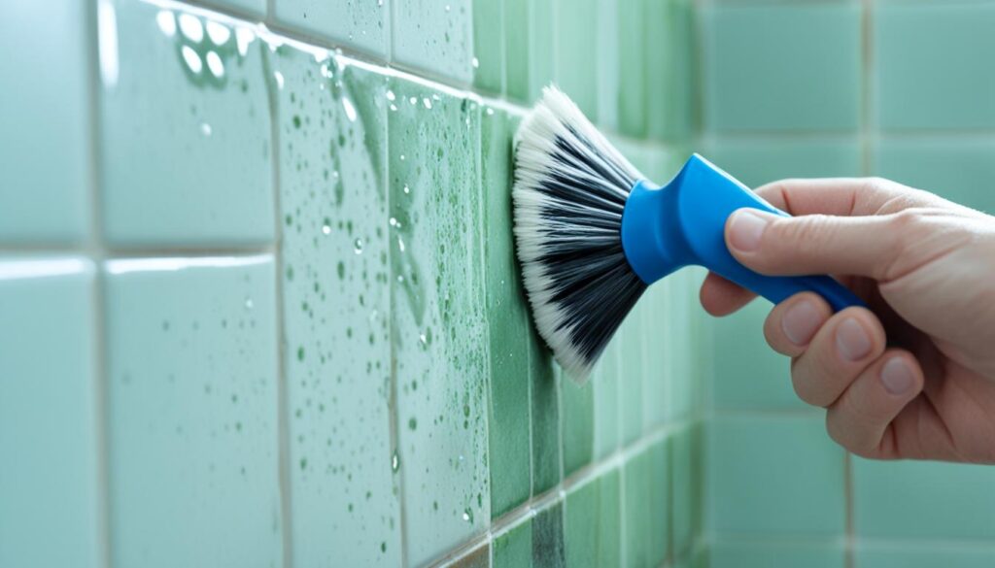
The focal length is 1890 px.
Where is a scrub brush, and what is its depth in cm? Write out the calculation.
Location: (617, 233)
Opposite edges: (512, 197), (862, 305)
Apparent size = √((862 − 512)² + (305 − 197)²) = 366 px
Physical size ≈ 13.6 cm
Depth = focal length × physical size ÷ apparent size = 1890 × 13.6 ÷ 366 = 70.2 cm
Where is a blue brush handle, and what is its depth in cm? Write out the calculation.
Location: (702, 234)
Opposite edges: (628, 200), (863, 303)
Apparent size = √((863 − 628)² + (303 − 200)²) = 257 px
Physical size ≈ 9.4 cm
Depth = focal length × physical size ÷ apparent size = 1890 × 9.4 ÷ 257 = 69.1 cm
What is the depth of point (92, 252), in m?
0.49
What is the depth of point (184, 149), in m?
0.52
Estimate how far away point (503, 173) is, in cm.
70.7
